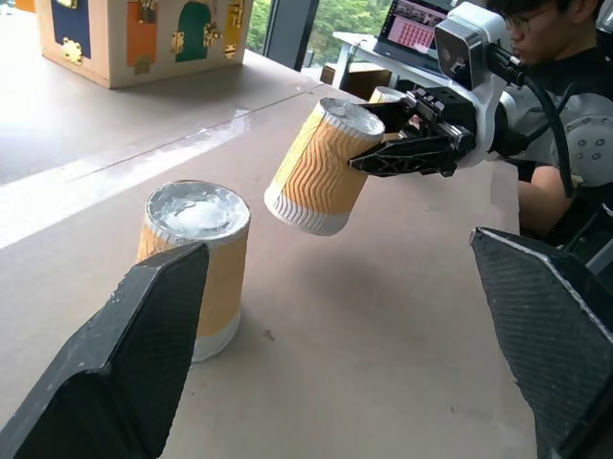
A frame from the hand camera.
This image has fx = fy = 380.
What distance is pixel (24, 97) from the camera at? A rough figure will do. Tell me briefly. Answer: The camera sees pixel (24, 97) at a depth of 39 cm.
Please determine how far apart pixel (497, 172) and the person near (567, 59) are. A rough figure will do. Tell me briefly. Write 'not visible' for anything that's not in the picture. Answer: The vector from pixel (497, 172) to the person near (567, 59) has a length of 42 cm.
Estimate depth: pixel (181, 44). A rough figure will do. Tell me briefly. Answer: Pixel (181, 44) has a depth from the camera of 52 cm.
